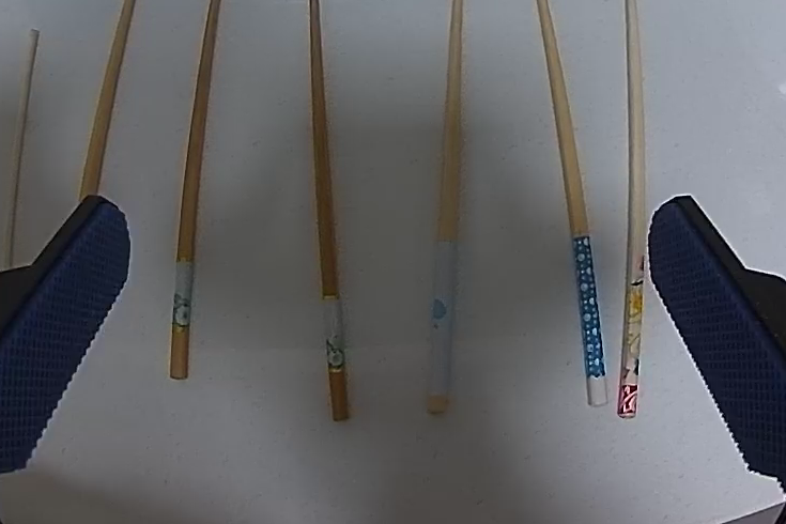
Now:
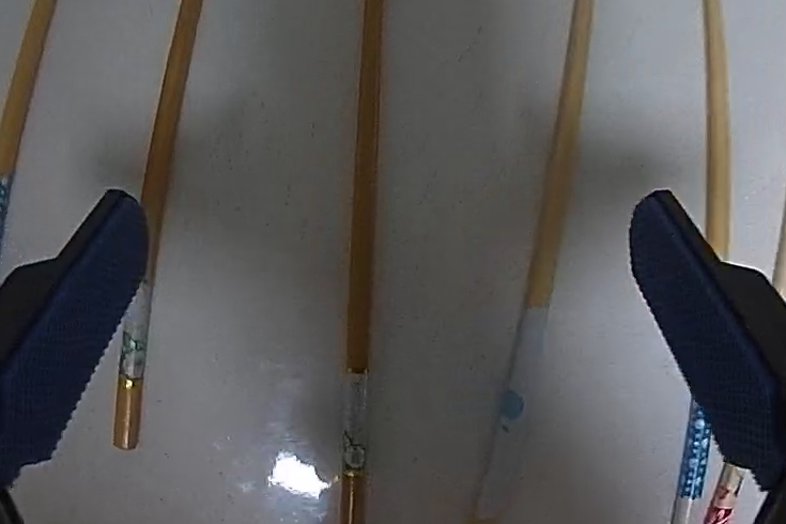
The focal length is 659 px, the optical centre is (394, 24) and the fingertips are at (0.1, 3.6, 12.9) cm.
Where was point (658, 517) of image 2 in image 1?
[577, 396]
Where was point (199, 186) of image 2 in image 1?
[218, 198]
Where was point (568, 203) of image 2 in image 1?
[461, 173]
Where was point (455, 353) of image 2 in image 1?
[397, 279]
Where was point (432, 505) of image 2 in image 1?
[398, 392]
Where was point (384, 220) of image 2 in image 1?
[339, 200]
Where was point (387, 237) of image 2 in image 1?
[342, 211]
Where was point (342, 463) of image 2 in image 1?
[328, 364]
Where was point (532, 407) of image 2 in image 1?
[455, 313]
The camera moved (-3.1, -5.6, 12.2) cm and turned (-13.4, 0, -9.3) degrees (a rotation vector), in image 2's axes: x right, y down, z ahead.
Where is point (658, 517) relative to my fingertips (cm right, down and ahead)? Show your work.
Match in image 1: (577, 396)
Lens distortion: too large to triangulate
Depth by eye ≈ 17.1 cm
Right of the camera ≈ 9.4 cm
Down from the camera ≈ 17.5 cm
From the fingertips = (right, down, depth) - fingertips = (9.4, 17.5, 17.1) - (0.1, 3.6, 12.9) = (9.3, 13.9, 4.2) cm
Would closing now pinch that exact spot? no
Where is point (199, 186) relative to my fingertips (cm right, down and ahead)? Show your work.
Match in image 1: (218, 198)
Lens distortion: small
Without the rotation = (218, 198) rotated by (13.4, 0, 9.3) degrees = (210, 11)
Parallax in y = 11 - 186 = -175 px
Pixels from centre = 11 - 24 = -13 px
Depth = (focal length × move down - pixels from centre × move ahead) / parallax = (659 × (-5.6) - (-13) × 12.2) / (-175) = (-3690.4 - (-158.6)) / (-175) = -3531.8 / (-175) = 20.2 cm
Right of the camera ≈ -6.3 cm
Down from the camera ≈ 5.2 cm
From the fingertips = (right, down, depth) - fingertips = (-6.3, 5.2, 20.2) - (0.1, 3.6, 12.9) = (-6.4, 1.6, 7.3) cm
Would closing now pinch that exact spot? no
